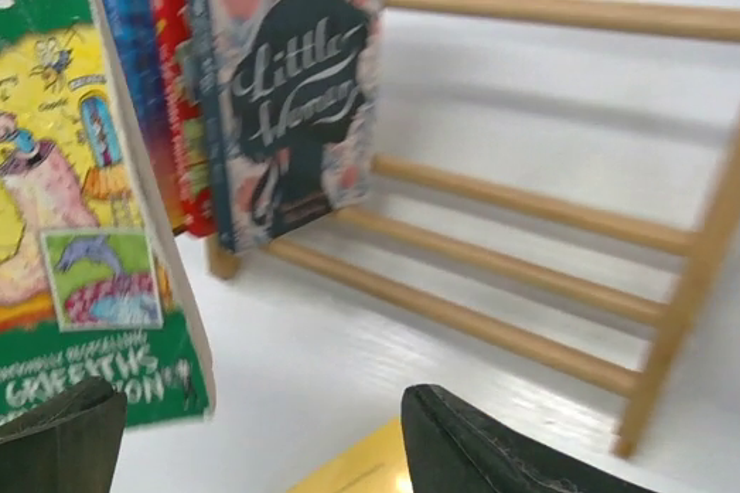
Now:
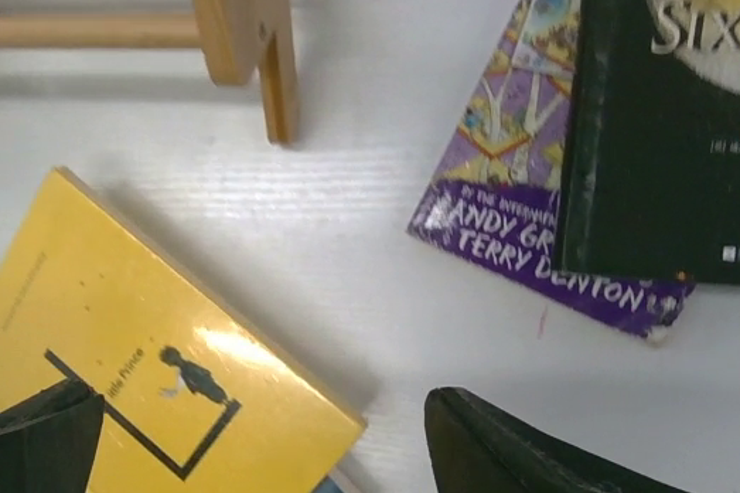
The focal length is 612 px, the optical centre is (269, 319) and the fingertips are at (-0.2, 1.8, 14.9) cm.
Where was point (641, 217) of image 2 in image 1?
out of view
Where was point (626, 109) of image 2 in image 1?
out of view
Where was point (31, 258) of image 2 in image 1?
[370, 463]
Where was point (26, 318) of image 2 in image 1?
out of view
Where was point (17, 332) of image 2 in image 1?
out of view
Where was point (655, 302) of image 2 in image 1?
out of view
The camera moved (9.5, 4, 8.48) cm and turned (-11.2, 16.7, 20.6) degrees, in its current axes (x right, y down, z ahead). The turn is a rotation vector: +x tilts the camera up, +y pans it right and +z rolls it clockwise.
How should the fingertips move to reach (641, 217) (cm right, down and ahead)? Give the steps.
In image 1: out of view, so can't triangulate
Depth ≈ 26.3 cm
Right of the camera ≈ 16.2 cm
Down from the camera ≈ -4.4 cm
From the fingertips = (right, down, depth) − fingertips = (16.2, -4.4, 26.3) − (-0.2, 1.8, 14.9) = (16.4, -6.2, 11.4) cm
Would closing now pinch that exact spot? no
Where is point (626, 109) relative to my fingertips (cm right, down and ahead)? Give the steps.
In image 1: out of view, so can't triangulate
Depth ≈ 26.1 cm
Right of the camera ≈ 15.4 cm
Down from the camera ≈ -9.1 cm
From the fingertips = (right, down, depth) − fingertips = (15.4, -9.1, 26.1) − (-0.2, 1.8, 14.9) = (15.6, -10.9, 11.2) cm
Would closing now pinch that exact spot? no
